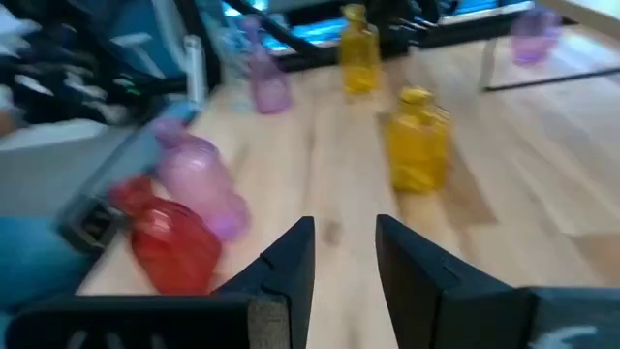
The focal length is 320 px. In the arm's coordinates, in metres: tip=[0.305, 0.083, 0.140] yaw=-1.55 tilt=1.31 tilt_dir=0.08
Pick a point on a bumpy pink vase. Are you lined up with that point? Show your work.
Bumpy pink vase: at (192, 173)
Going straight down, the gripper lands: below the image
Gap right in the image ≈ -0.135 m
Gap up in the image ≈ 0.149 m
Image right, in the arm's axes = (cos(yaw), sin(yaw)) = (cos(-1.55), sin(-1.55)) = (0.021, -1.000)
Image up, in the arm's axes = (-sin(yaw), cos(yaw)) = (1.000, 0.021)
Move = gap right · image right + gap up · image up = -0.135 · (0.021, -1.000) + 0.149 · (1.000, 0.021) = (0.146, 0.138) m
Goal = tip + move = (0.305, 0.083) + (0.146, 0.138) = (0.451, 0.221) m
Length of the move = √(0.146² + 0.138²) = 0.201 m
Lined up (within 0.02 m)? 0.201 ≥ 0.02, so no
